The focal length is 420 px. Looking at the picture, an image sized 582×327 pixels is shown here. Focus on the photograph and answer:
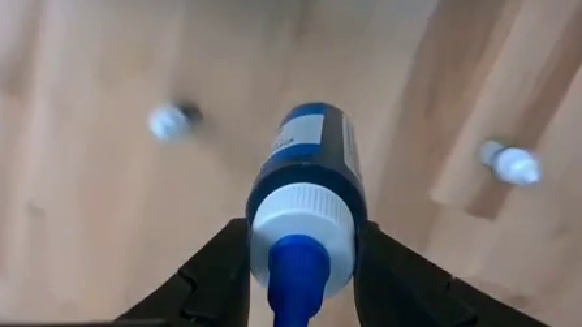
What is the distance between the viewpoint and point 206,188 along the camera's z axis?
27.5cm

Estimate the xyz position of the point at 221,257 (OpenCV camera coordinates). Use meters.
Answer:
(-0.013, 0.018, 0.081)

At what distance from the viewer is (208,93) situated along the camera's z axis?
258 mm

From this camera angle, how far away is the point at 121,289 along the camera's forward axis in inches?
11.83

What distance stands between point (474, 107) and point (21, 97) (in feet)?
0.93

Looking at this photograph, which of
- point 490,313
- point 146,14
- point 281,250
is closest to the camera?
point 490,313

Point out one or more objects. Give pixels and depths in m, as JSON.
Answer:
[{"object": "blue white-capped dropper bottle", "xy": [310, 181], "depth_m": 0.110}]

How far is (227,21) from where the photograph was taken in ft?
0.81

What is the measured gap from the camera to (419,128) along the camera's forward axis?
256mm

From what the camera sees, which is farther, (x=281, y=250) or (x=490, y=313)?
(x=281, y=250)

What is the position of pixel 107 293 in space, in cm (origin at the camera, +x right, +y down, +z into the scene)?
(-13.5, 9.6, 30.2)

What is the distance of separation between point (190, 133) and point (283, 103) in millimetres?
62

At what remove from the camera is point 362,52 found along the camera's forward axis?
24.7 cm

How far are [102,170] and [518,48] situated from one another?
26.5 cm

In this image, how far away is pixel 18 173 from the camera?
282 mm

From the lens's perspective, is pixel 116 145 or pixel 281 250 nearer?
pixel 281 250

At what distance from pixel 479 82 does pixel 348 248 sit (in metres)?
0.19

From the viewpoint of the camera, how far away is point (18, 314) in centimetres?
31.4
